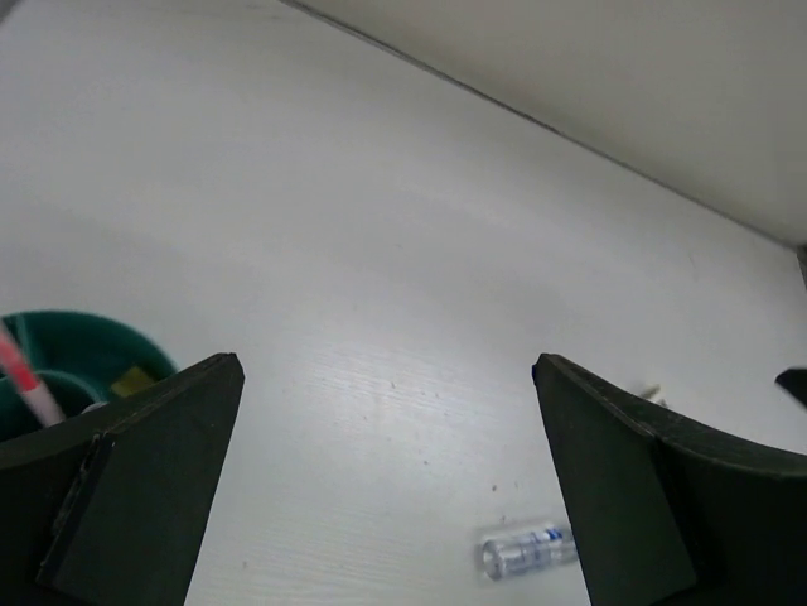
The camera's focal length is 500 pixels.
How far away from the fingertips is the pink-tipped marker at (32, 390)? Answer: It measures 7.8 inches.
